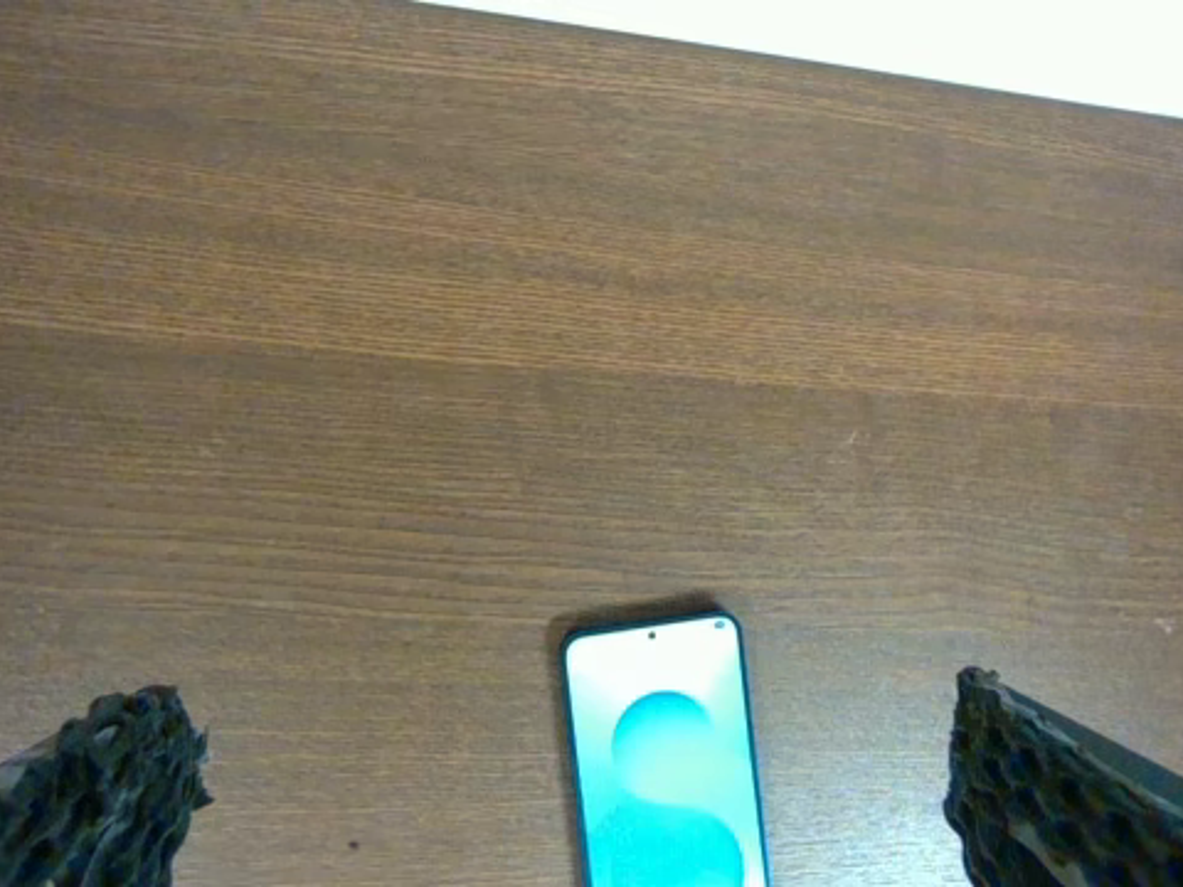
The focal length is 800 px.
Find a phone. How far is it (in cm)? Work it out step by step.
Pixel: (656, 673)
Endpoints: (576, 766), (752, 747)
Size in the image = sqrt((752 - 576)^2 + (766 - 747)^2) = 177 px
Actual size ≈ 7.4 cm
Distance from the camera = focal length * actual size / size in the image = 800 * 7.4 / 177 = 33.4 cm
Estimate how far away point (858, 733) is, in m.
0.349
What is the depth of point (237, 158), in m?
0.317
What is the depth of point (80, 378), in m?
0.302
